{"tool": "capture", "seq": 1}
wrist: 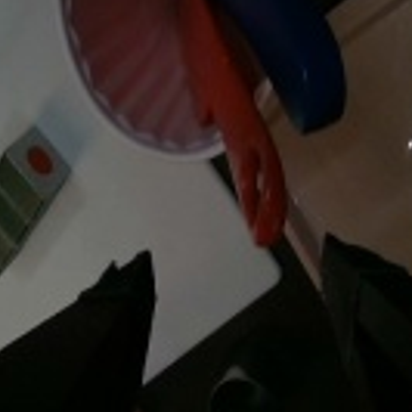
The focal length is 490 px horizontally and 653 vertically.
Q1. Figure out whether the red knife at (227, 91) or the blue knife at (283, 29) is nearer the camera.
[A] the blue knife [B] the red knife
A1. A

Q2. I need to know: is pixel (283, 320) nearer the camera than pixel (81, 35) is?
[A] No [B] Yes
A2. A

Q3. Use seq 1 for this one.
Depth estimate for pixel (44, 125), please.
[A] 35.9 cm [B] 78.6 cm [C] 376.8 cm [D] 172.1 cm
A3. A

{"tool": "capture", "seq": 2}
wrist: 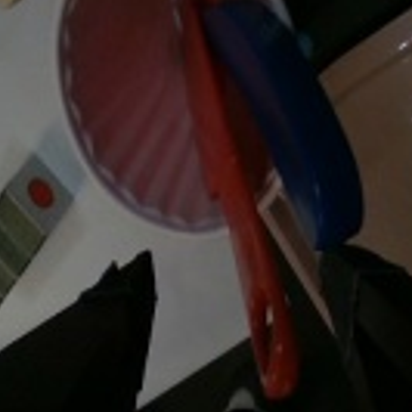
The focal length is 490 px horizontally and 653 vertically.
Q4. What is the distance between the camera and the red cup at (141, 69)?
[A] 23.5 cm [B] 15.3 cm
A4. A

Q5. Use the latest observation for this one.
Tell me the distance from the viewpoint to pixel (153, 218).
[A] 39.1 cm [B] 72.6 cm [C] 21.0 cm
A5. C

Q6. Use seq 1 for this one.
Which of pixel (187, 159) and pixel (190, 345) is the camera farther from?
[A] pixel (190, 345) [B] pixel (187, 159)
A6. A

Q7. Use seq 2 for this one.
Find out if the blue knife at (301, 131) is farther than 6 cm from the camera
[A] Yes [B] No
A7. A

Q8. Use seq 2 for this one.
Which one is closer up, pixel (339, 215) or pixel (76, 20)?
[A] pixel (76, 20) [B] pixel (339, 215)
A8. B

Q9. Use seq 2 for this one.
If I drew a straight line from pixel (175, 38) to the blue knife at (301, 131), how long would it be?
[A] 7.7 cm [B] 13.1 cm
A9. B

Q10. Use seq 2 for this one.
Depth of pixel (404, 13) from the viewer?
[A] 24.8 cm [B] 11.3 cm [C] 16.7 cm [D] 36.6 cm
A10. A

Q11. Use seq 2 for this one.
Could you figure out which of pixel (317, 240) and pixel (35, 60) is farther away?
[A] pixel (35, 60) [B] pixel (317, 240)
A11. A

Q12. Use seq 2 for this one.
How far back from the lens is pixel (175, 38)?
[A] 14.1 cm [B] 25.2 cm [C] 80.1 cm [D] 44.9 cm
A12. B

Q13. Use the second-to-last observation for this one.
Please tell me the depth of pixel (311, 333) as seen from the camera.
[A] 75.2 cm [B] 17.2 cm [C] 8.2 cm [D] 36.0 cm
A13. D

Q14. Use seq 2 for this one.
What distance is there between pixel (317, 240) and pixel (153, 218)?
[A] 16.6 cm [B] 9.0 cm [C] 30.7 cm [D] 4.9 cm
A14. B

